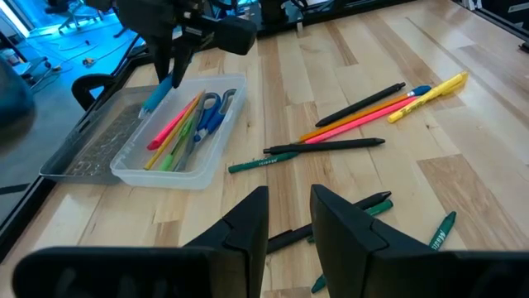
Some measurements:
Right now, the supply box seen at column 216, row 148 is 24 centimeters from the gripper tips.
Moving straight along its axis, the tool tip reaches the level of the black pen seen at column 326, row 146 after 21 centimeters.
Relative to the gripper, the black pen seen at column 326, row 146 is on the right.
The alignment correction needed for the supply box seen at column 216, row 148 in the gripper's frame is 7 centimeters to the left and 6 centimeters down.
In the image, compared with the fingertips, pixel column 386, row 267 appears lower.
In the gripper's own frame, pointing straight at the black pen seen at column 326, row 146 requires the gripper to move down.
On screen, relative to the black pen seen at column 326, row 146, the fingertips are lower.
